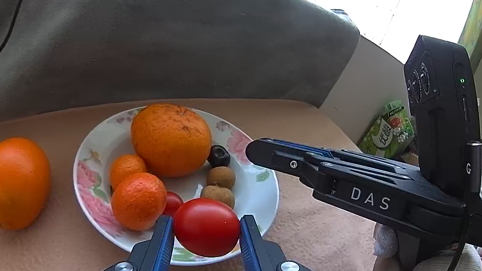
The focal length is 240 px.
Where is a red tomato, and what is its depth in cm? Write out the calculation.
Pixel: (206, 225)
Endpoints: (173, 227), (240, 227)
Span in the image = 240 - 173 = 67 px
Physical span ≈ 3.2 cm
Depth = focal length * physical span / span in the image = 240 * 3.2 / 67 = 11.5 cm
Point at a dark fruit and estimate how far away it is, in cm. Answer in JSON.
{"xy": [219, 155], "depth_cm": 23.5}
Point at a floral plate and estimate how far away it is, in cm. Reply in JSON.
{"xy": [256, 191], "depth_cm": 21.9}
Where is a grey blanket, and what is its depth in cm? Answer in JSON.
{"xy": [111, 25], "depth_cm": 19.1}
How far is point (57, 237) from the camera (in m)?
0.158
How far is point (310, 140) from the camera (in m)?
0.342
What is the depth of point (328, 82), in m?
0.401
